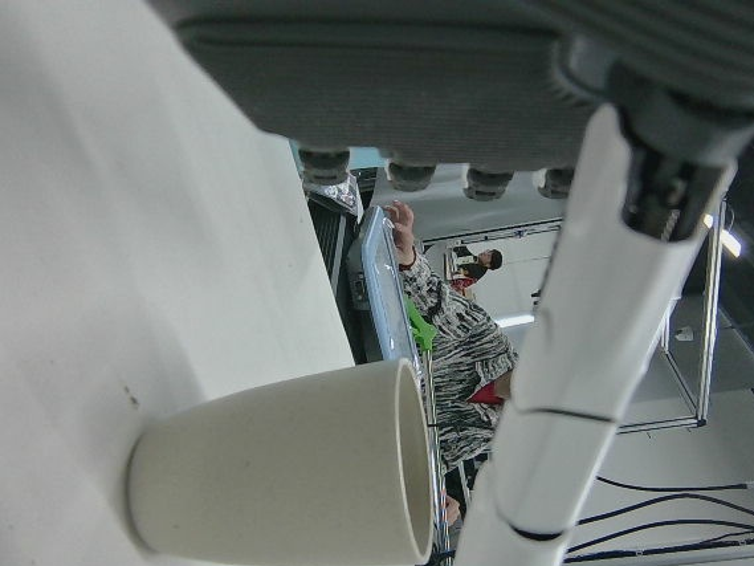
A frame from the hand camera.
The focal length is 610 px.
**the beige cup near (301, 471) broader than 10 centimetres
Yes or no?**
No

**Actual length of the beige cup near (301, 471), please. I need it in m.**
Approx. 0.122 metres

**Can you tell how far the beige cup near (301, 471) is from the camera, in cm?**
Approx. 20.8 centimetres

